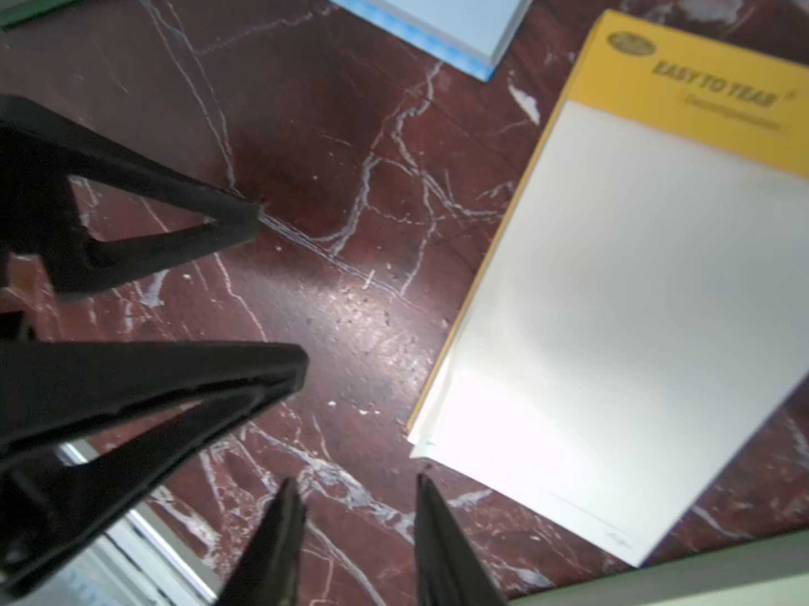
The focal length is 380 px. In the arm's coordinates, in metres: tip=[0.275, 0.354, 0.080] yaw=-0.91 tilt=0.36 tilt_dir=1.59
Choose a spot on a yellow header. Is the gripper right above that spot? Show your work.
Yellow header: pixel (781, 105)
Going straight down, the gripper lands at: (404, 368)
Gap right in the image: about 0.093 m
Gap up in the image: about 0.090 m
Image right, in the arm's axes = (cos(yaw), sin(yaw)) = (cos(-0.91), sin(-0.91)) = (0.614, -0.790)
Image up, in the arm's axes = (-sin(yaw), cos(yaw)) = (0.790, 0.614)
Move = gap right * image right + gap up * image up = 0.093 * (0.614, -0.790) + 0.090 * (0.790, 0.614) = (0.128, -0.018) m
Goal = tip + move = (0.275, 0.354) + (0.128, -0.018) = (0.403, 0.336) m
Length of the move = sqrt(0.128^2 + (-0.018)^2) = 0.129 m
Lined up (within 0.02 m)? 0.129 >= 0.02, so no
